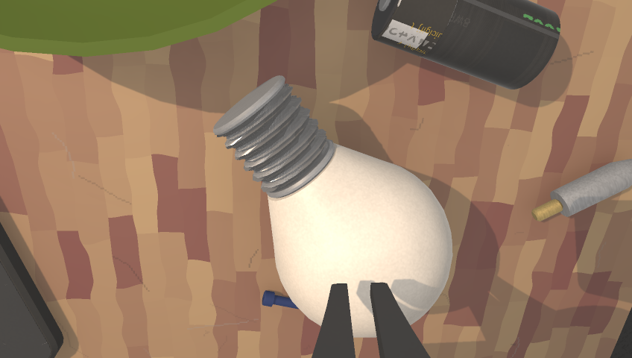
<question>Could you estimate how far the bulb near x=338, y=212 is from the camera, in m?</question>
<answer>0.110m</answer>
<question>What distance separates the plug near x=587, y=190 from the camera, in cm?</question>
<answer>16.0cm</answer>
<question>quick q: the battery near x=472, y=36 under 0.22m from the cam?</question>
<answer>yes</answer>
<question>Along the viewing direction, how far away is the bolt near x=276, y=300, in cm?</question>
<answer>17.1cm</answer>
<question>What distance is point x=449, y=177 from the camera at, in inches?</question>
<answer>6.4in</answer>
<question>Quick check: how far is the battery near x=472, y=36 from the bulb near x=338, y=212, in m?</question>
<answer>0.063m</answer>
